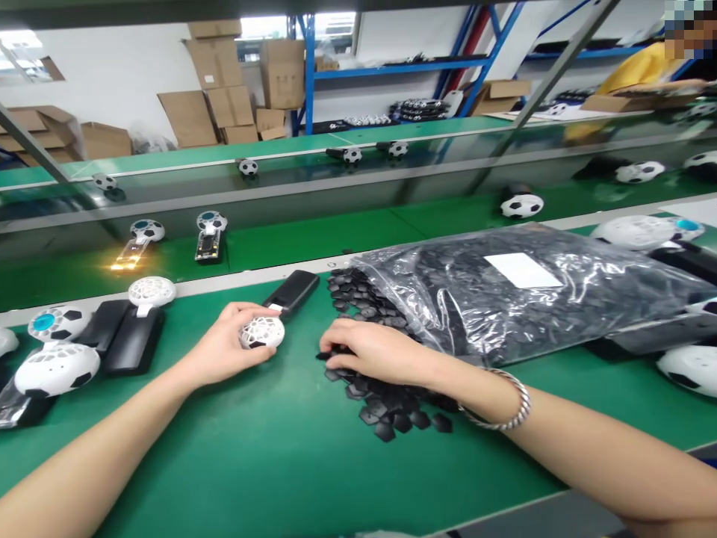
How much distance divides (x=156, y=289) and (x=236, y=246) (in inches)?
8.44

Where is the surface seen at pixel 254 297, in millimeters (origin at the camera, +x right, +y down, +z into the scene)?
(-163, 62, 343)

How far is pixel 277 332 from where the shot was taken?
0.882 ft

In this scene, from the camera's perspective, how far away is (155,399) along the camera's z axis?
0.531ft

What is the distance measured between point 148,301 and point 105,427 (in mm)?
186

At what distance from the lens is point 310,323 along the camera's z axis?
33.0 cm

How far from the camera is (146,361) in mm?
228

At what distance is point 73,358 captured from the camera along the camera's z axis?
6.42 inches

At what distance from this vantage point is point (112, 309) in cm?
24.9

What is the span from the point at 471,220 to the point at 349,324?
0.506 metres

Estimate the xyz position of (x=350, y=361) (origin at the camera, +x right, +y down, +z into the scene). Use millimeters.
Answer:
(-10, 136, 269)

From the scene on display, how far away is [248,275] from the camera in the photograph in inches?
15.15

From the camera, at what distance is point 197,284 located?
345 mm

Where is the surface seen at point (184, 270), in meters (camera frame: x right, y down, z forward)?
(-0.325, 0.004, 0.370)

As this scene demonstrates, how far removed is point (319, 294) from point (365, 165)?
2.589ft

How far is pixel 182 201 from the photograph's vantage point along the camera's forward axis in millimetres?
543
